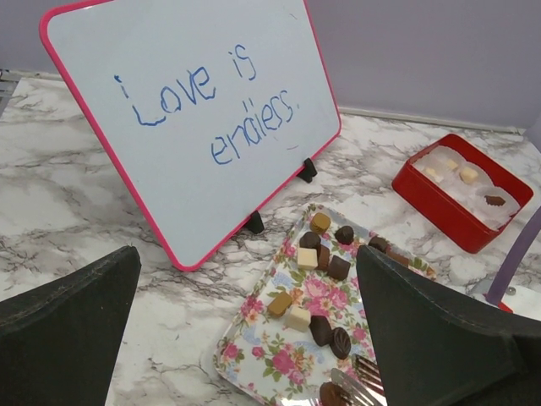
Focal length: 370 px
What distance separates point 69,109 from the camera (cm)?
Approx. 59.3cm.

What's the z-distance of point 180,331 from the camera (cm)?
Approx. 41.0cm.

Which one is more in the foreground, point 489,344 or point 125,106?
Point 489,344.

Point 94,299 or point 215,77: which one is nearer the camera?
Point 94,299.

what is distance of point 3,209 to the camera
Report lengths in cm.
Approx. 45.3cm.

need distance point 3,209 to point 215,77
Report lengths in cm.
Approx. 31.6cm.

How far apart, point to point, are point 69,109 and point 94,299 (cm)?
Approx. 58.9cm.

